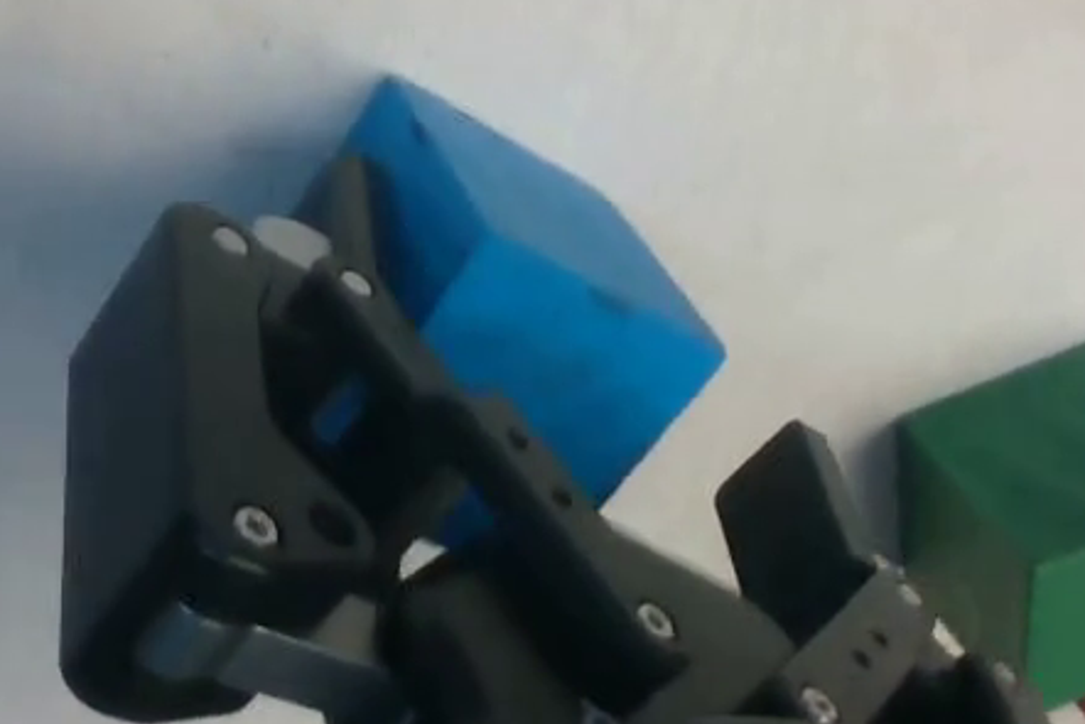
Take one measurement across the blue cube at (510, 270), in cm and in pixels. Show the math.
Real size ≈ 6.8 cm
Endpoints: (352, 128), (673, 417)
Size in the image = √((673 − 352)² + (417 − 128)²) = 432 px
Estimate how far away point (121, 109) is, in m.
0.23
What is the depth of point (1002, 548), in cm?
29.2
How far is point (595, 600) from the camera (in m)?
0.14
